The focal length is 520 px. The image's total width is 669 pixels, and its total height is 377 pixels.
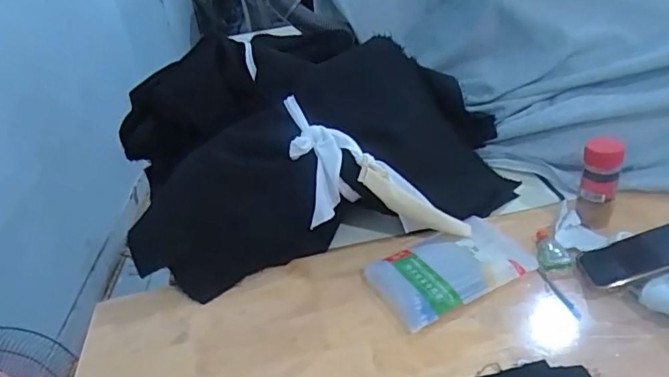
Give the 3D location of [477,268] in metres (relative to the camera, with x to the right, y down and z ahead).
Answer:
(0.160, 0.090, 0.582)

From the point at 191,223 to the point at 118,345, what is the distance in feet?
0.516

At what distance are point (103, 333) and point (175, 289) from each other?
0.091 m

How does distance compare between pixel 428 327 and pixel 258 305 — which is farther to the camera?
pixel 258 305

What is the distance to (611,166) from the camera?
0.588m

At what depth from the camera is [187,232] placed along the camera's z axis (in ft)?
2.060

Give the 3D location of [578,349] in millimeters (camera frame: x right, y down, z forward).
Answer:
(232, 153, 494)

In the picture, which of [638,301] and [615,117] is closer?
[638,301]

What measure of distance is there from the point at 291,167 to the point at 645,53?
0.513 metres

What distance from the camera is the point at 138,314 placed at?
0.615 metres

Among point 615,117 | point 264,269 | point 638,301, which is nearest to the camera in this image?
point 638,301

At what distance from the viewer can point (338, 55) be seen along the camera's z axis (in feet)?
2.519

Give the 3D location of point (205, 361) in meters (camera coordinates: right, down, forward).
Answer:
(-0.134, 0.180, 0.537)

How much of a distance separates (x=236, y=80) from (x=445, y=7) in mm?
410

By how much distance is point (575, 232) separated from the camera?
622 millimetres

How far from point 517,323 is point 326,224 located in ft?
0.817

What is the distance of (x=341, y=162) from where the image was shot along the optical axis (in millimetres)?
641

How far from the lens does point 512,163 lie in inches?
29.89

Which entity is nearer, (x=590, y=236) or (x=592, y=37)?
(x=590, y=236)

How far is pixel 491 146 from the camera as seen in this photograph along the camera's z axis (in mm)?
771

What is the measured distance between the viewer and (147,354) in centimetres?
56.2

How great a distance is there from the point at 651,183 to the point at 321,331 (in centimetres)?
48.1

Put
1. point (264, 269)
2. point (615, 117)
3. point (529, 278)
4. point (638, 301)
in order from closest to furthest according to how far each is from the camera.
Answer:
point (638, 301) < point (529, 278) < point (264, 269) < point (615, 117)
